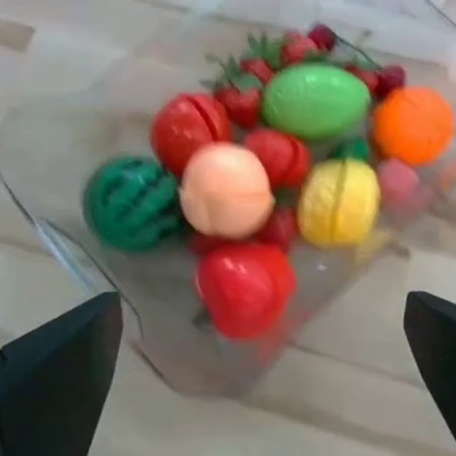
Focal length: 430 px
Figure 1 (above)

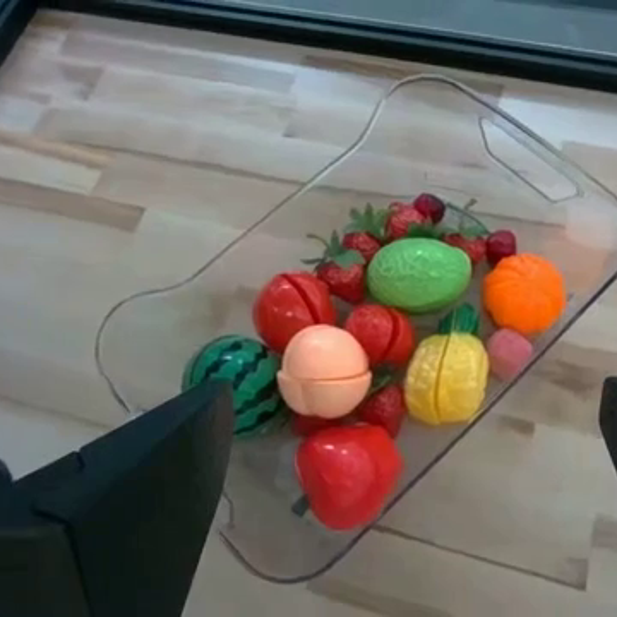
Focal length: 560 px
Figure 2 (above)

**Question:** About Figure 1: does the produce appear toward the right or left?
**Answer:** left

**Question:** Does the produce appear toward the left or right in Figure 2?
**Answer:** right

